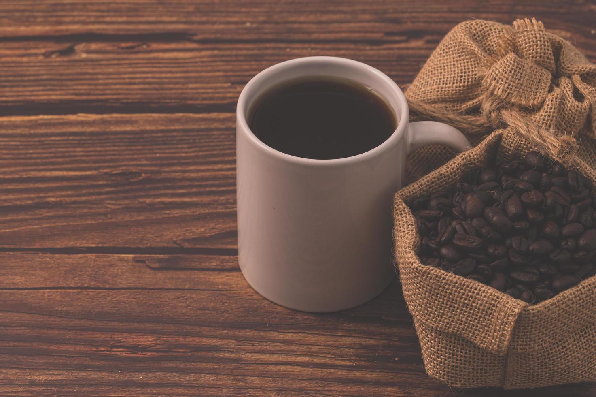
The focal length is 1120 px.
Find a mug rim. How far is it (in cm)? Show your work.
Position in the image: (325, 61)
Edges: (236, 107), (408, 112)
Apparent size = √((408 − 236)² + (112 − 107)²) = 172 px
Actual size ≈ 8.1 cm
Depth = focal length × actual size ÷ apparent size = 1120 × 8.1 ÷ 172 = 52.7 cm
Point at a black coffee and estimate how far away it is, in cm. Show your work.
Position in the image: (321, 118)
Edges: (249, 117), (395, 120)
Apparent size = √((395 − 249)² + (120 − 117)²) = 146 px
Actual size ≈ 7.1 cm
Depth = focal length × actual size ÷ apparent size = 1120 × 7.1 ÷ 146 = 54.5 cm
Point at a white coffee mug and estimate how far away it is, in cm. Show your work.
Position in the image: (323, 200)
Edges: (293, 307), (359, 62)
Apparent size = √((359 − 293)² + (307 − 62)²) = 254 px
Actual size ≈ 12.2 cm
Depth = focal length × actual size ÷ apparent size = 1120 × 12.2 ÷ 254 = 53.8 cm
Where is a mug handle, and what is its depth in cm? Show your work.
Position in the image: (435, 136)
Edges: (408, 133), (469, 141)
Apparent size = √((469 − 408)² + (141 − 133)²) = 62 px
Actual size ≈ 3.0 cm
Depth = focal length × actual size ÷ apparent size = 1120 × 3.0 ÷ 62 = 54.2 cm
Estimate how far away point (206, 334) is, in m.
0.56
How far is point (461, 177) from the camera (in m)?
0.55
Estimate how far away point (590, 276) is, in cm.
50.6
